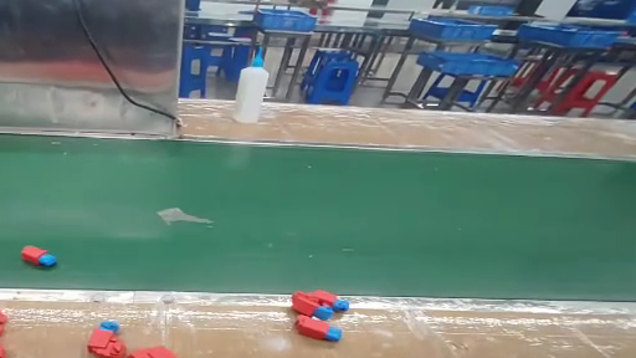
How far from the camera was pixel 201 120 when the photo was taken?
41.87 inches

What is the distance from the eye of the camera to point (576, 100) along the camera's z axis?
19.043ft

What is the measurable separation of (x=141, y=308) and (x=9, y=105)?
0.743 meters

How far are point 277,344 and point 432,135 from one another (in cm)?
101.8

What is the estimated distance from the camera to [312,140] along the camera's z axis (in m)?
1.066

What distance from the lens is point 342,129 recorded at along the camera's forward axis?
1184 millimetres

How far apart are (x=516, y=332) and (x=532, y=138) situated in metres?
1.050

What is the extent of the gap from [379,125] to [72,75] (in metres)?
0.807

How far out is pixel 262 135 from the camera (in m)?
1.037

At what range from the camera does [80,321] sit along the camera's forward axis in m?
0.338

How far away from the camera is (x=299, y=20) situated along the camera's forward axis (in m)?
3.598

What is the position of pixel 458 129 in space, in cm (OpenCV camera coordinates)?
(36.0, -16.0, 141.2)

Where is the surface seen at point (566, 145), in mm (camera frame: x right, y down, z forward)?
(623, -83, 1436)

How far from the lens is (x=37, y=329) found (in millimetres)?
311

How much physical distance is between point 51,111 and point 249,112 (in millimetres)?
482

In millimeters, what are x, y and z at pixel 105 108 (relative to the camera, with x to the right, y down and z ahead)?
(-455, -218, 858)

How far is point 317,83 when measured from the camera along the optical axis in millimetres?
4180

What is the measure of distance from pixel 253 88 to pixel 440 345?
856 mm
